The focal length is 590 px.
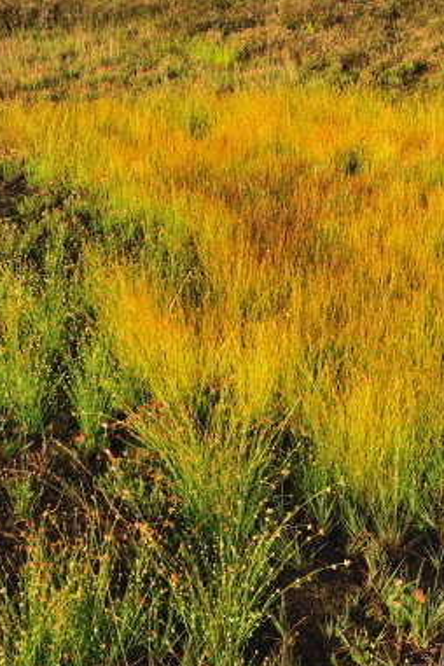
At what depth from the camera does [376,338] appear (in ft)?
9.82

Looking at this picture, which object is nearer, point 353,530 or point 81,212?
point 353,530

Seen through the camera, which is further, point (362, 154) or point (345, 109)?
point (345, 109)

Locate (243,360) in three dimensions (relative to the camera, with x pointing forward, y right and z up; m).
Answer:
(2.91, 0.11, -0.13)

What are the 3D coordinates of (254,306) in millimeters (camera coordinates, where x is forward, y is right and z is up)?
(3429, 189, 155)

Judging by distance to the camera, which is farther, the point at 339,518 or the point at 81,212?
the point at 81,212

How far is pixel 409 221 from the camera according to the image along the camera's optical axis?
14.2ft

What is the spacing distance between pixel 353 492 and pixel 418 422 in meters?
0.41

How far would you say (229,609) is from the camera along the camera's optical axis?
192 centimetres

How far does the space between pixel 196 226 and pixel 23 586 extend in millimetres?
2937

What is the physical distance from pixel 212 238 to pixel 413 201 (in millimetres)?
1700

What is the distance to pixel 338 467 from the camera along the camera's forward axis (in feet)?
7.98

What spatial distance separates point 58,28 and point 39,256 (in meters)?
10.4

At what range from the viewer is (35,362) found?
3.24 meters

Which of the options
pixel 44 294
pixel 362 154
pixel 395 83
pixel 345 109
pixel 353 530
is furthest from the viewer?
pixel 395 83

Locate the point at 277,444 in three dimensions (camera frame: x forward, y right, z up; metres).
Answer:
(2.61, 0.24, -0.47)

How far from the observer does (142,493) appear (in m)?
2.50

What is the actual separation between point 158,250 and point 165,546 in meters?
2.36

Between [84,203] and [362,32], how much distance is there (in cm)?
808

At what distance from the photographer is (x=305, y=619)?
6.85 feet

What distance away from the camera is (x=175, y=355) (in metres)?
2.97

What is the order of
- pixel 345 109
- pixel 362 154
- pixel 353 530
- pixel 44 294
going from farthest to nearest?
pixel 345 109, pixel 362 154, pixel 44 294, pixel 353 530

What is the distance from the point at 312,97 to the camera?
772cm
